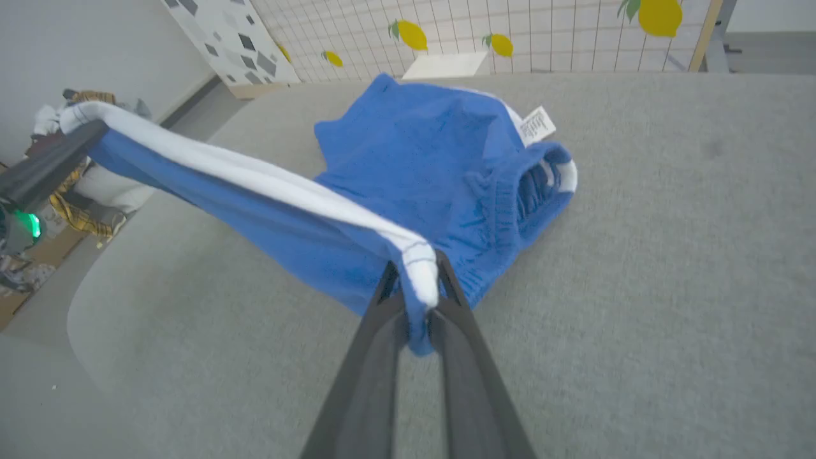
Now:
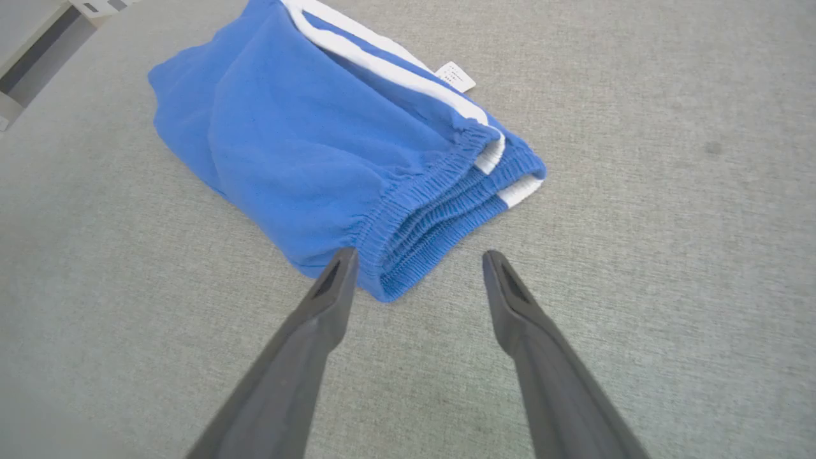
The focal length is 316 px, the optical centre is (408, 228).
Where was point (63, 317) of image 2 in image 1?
[176, 378]
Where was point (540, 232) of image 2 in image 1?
[632, 407]
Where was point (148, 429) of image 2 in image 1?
out of view
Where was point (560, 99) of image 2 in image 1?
[661, 251]
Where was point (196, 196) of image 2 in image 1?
[300, 292]
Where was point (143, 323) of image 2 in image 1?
[239, 403]
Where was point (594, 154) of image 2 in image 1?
[699, 324]
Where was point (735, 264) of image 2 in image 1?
out of view
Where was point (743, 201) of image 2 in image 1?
out of view
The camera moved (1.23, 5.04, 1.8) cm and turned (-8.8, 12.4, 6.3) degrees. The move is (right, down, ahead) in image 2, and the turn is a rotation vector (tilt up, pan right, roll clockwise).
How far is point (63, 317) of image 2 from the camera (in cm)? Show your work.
Match in image 1: (176, 378)
Lens distortion: too large to triangulate
Estimated depth ≈ 22.3 cm
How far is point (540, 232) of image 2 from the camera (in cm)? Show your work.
Match in image 1: (632, 407)
Lens distortion: small
Corrected for the turn = (632, 407) rotated by (8.8, -12.4, -6.3) degrees = (544, 314)
Disparity in y = 314 - 232 = 82 px
Pixels from centre = 314 - 228 = 86 px
Depth = (focal length · move down - pixels from centre · move ahead) / disparity = (316 · 5.04 - 86 · 1.8) / 82 = (1592.64 - 154.8) / 82 = 1437.84 / 82 = 17.5 cm
